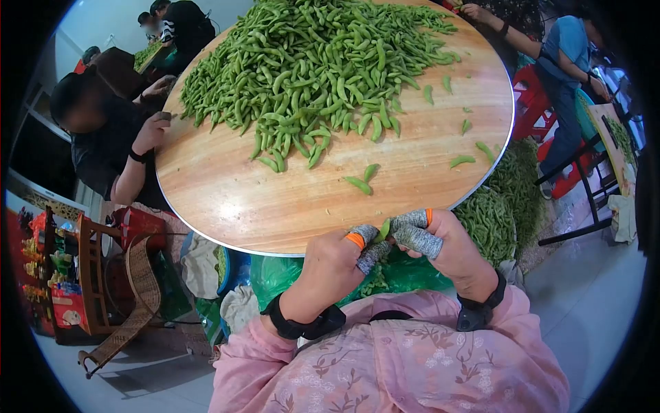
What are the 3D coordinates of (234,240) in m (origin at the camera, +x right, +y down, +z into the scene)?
(-0.170, 0.068, 0.353)

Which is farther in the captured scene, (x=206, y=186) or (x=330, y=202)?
(x=206, y=186)

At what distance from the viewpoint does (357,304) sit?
0.393m

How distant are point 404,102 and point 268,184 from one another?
30.1cm

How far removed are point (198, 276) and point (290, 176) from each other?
1.055 meters

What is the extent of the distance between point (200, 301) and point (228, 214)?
983 millimetres

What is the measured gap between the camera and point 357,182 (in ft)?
1.092

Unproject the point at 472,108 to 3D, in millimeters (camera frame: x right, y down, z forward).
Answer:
(293, -191, 326)

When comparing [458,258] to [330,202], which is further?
[330,202]

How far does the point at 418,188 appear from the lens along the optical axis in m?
0.312

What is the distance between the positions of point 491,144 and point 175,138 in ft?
2.535

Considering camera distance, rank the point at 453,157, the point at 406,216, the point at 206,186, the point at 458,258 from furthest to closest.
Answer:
the point at 206,186 > the point at 453,157 > the point at 406,216 > the point at 458,258

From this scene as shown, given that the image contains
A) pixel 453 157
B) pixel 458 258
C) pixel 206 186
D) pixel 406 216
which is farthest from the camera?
pixel 206 186

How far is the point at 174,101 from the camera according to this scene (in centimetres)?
56.2

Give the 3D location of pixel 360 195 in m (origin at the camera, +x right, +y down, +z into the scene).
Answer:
(0.049, -0.011, 0.329)

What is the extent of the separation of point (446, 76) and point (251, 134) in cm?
44.5

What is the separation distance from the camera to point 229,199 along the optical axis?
37.7 centimetres

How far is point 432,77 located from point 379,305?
474 mm

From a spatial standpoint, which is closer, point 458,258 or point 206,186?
point 458,258

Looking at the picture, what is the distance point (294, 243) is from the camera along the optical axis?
0.331 m

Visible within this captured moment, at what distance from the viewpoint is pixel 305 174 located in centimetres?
35.9

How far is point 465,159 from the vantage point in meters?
0.305

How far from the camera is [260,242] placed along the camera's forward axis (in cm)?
34.2
